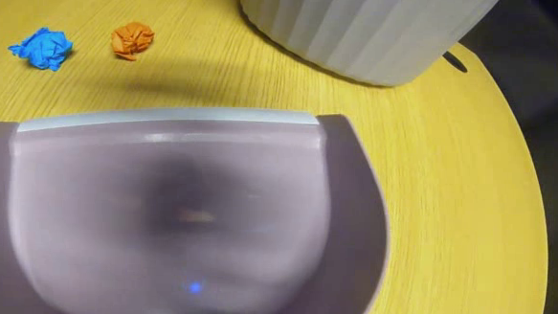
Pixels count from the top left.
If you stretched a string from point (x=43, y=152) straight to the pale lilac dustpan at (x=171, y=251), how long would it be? 0.095 m
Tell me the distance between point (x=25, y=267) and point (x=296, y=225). 0.143 m
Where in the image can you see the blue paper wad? (x=43, y=48)
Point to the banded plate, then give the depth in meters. I can't answer that: there isn't a banded plate in the photo.
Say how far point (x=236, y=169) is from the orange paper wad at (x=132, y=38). 0.123 m
